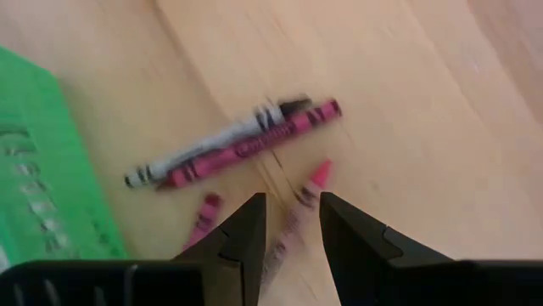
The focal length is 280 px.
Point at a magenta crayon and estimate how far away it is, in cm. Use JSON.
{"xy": [206, 165], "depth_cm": 12.1}
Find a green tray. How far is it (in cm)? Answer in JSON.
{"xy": [57, 224], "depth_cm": 9.8}
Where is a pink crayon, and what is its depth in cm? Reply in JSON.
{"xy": [208, 213], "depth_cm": 12.5}
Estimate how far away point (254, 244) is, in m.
0.070
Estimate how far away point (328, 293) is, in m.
0.127
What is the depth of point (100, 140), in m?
0.133
